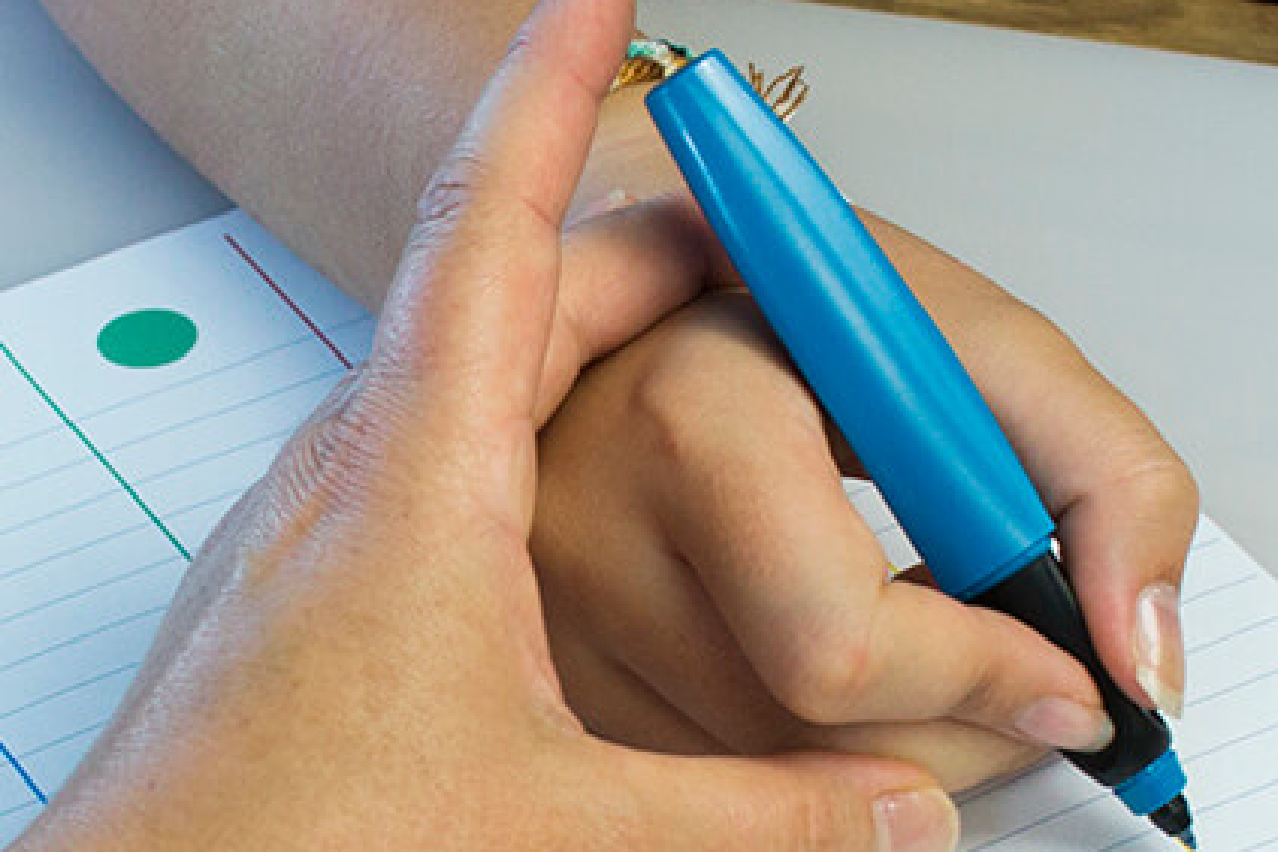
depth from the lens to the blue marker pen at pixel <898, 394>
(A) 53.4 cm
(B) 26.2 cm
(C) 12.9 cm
A
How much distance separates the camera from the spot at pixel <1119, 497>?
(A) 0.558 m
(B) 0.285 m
A
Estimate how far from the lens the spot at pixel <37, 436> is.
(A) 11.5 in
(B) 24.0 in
B
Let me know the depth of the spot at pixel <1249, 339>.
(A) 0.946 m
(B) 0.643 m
B
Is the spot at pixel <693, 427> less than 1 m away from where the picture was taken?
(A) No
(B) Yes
B
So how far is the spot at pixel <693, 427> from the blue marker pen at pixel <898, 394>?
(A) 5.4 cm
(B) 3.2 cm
B
